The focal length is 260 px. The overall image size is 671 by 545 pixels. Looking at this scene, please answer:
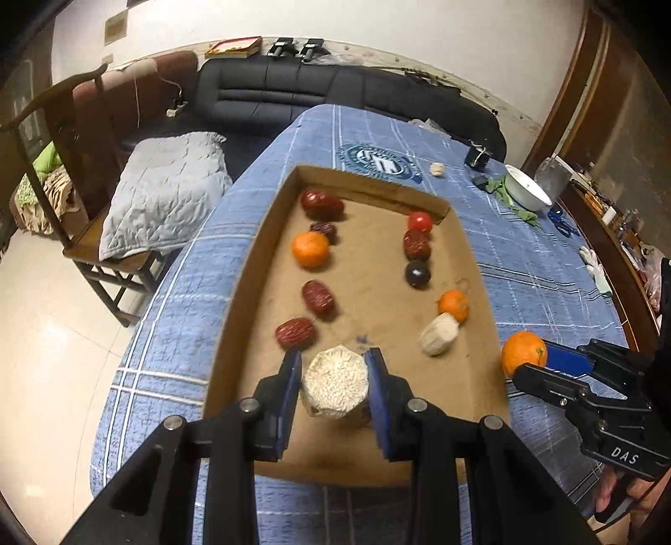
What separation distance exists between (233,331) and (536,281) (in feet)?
1.32

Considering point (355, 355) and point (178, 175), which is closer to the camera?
point (355, 355)

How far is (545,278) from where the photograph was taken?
31.3 centimetres

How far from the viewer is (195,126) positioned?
100.4 centimetres

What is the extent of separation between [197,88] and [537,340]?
1688mm

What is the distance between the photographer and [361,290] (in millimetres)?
221

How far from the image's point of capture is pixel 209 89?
983 millimetres

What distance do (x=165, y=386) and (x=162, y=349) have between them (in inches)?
1.10

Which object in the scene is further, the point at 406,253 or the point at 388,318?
the point at 406,253

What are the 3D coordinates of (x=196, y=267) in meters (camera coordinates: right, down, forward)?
(-0.116, -0.019, 0.200)

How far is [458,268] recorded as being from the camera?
254mm

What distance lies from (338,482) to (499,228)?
0.42 m

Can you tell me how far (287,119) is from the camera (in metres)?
1.06

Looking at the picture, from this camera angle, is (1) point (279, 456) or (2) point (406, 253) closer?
(1) point (279, 456)

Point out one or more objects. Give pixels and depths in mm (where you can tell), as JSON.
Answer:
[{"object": "blue plaid tablecloth", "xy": [541, 268], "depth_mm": 326}, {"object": "white bowl", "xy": [526, 192], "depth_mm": 413}, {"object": "grey cushion", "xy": [164, 197], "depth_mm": 502}, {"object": "shallow cardboard tray", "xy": [470, 261], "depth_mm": 239}, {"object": "white glove", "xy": [594, 262]}, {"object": "pale beige cut round", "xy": [336, 388], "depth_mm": 101}]

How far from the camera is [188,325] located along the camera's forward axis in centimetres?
16.6

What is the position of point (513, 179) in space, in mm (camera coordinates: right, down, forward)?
(407, -244, 430)

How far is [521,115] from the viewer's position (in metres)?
1.01
